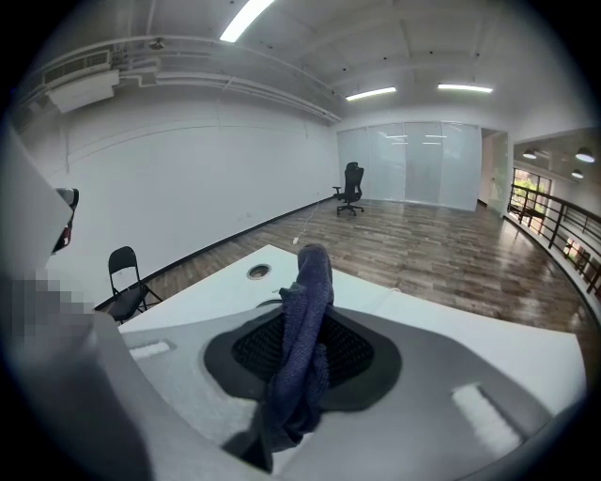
Operator: Estimate the real-world distance between pixel 236,171 and pixel 338,294. Tell me briefly.
Robot: About 2.83 m apart.
Operator: What is the distance between the camera and pixel 346,150? Tell me briefly.
Robot: 4.01 m or so.
Operator: Using depth, how far is pixel 346,150 from pixel 322,195? Answer in a sentence.
Robot: That's roughly 1.69 m.
Operator: camera-to-pixel 236,171 minus camera-to-pixel 239,264? Tell me briefly.
Robot: 1.96 m, approximately.
Operator: Say whether pixel 411,150 is located less than 1 m from the camera that shot this. Reply YES or NO.
Robot: NO
Operator: Tell me the distance between pixel 239,264 and pixel 411,150. Tell me briefly.
Robot: Roughly 4.57 m in a straight line.
